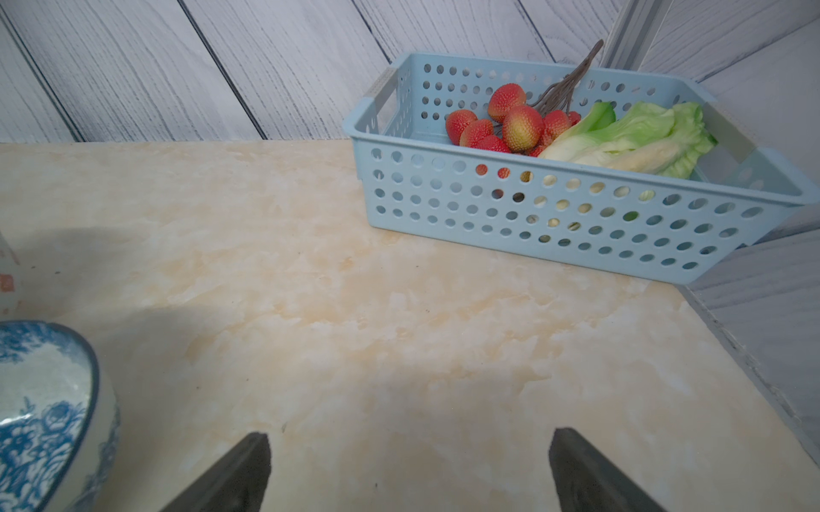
Based on this wrist cam shot, is the light blue basket seen at (576, 213) left of where the TCP is now? True or false?
=> False
vertical offset, wrist-cam image, gripper line to the light blue basket seen at (576, 213)
(Unit: millimeters) Tell me briefly.
=> Around 30 mm up, I think.
How far does the arm still need to advance before the fingertips are even with the light blue basket seen at (576, 213), in millimeters? Tell me briefly.
=> Approx. 128 mm.
